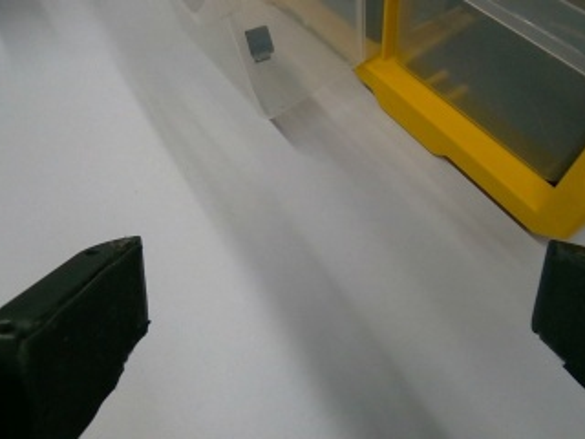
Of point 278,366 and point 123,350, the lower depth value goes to point 123,350.
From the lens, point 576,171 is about 14.6 cm away.
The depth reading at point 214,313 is 19.8 cm.
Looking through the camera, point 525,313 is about 17.6 cm away.
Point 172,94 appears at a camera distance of 27.9 cm.
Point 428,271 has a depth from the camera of 19.2 cm.
